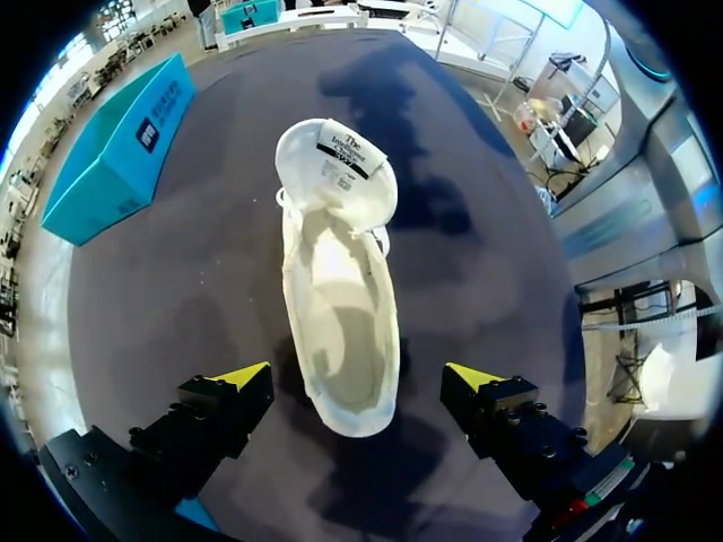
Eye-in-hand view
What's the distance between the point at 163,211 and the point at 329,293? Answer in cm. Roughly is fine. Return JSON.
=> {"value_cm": 29}
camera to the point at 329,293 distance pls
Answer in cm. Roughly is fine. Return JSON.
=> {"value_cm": 24}
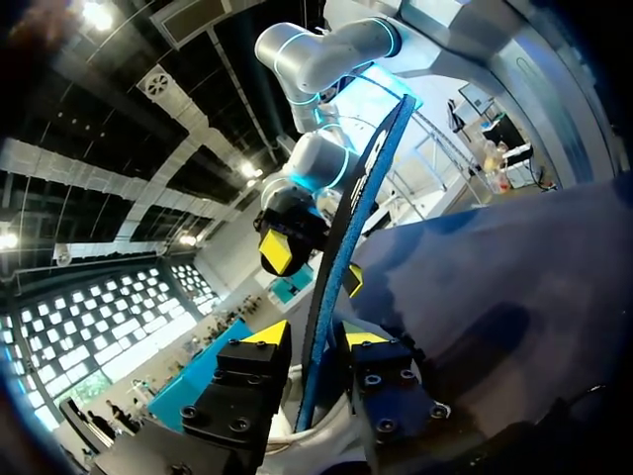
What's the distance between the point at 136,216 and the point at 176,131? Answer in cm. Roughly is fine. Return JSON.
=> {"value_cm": 254}
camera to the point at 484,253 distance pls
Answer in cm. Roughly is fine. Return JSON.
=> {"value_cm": 21}
